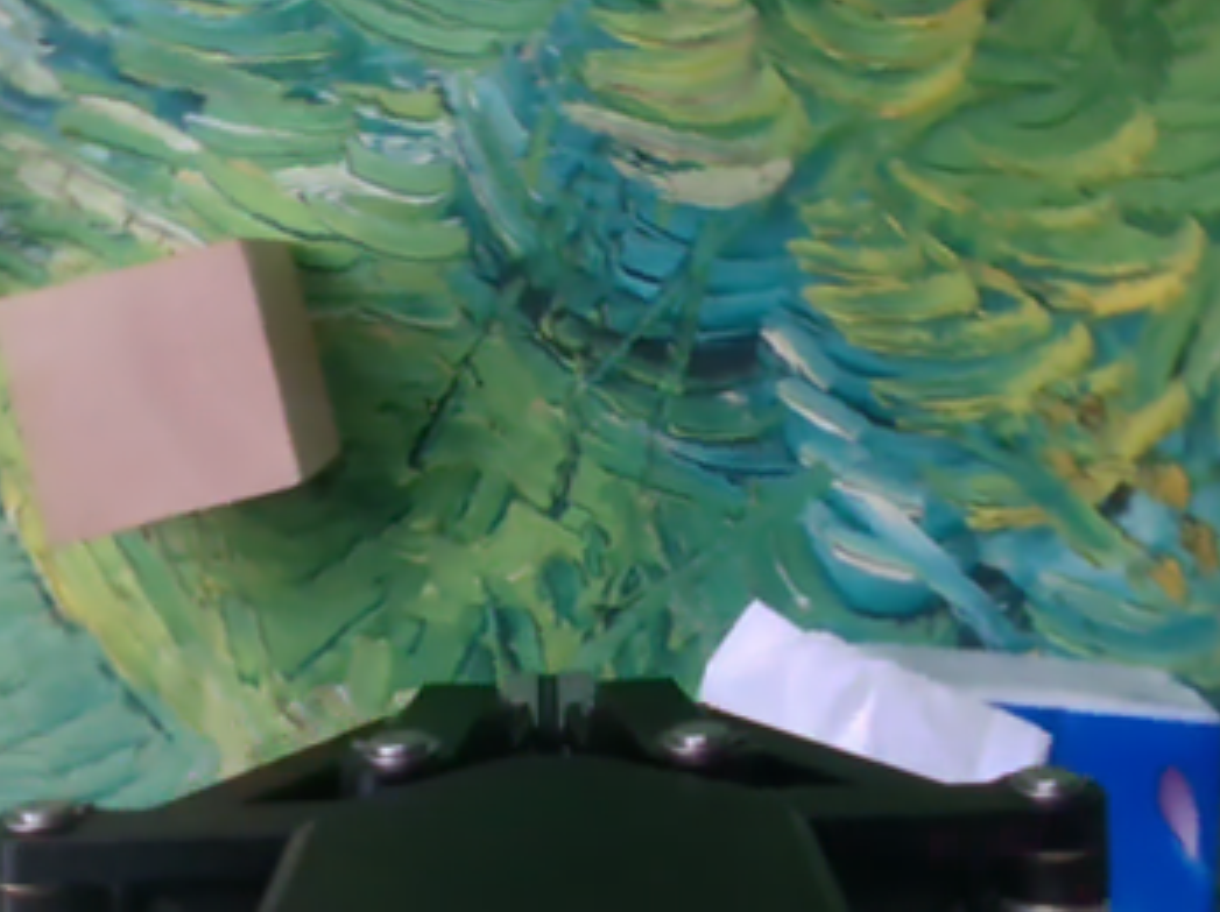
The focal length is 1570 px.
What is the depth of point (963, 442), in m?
0.419
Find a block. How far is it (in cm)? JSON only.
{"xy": [166, 382], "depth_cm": 36.1}
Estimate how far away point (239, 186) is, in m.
0.421
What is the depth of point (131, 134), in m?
0.421
